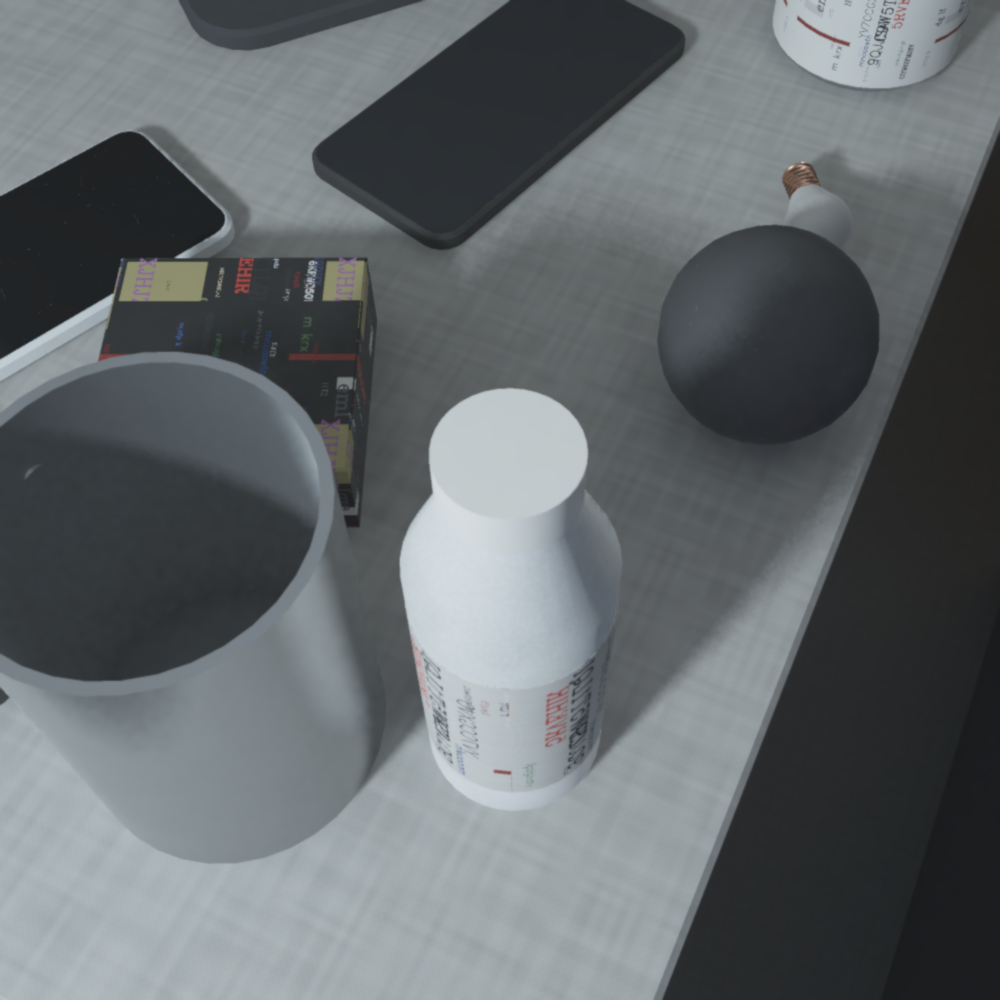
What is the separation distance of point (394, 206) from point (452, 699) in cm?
22.6

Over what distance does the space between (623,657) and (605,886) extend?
2.61 inches

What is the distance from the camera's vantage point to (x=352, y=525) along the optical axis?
385mm

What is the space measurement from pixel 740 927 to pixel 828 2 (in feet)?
2.62

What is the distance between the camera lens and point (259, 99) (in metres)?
0.49

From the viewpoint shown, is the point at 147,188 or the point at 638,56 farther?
the point at 638,56

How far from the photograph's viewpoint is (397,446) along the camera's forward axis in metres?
0.40

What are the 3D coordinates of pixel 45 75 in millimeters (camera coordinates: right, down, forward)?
(-185, -173, 505)

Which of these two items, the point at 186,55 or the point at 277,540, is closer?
the point at 277,540

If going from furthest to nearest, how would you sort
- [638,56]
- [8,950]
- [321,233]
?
[638,56] > [321,233] > [8,950]

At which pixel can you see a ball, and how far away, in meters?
(768, 334), 0.349 meters

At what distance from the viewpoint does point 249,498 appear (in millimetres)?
327

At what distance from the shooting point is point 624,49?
49.4 cm

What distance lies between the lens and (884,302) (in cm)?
43.2

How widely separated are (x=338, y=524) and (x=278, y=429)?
34 mm

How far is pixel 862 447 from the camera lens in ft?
1.31

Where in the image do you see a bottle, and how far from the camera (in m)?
(511,600), 0.248 m

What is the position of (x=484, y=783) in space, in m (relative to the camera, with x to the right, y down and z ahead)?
(-0.004, 0.074, 0.323)

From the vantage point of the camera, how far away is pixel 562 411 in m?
0.24
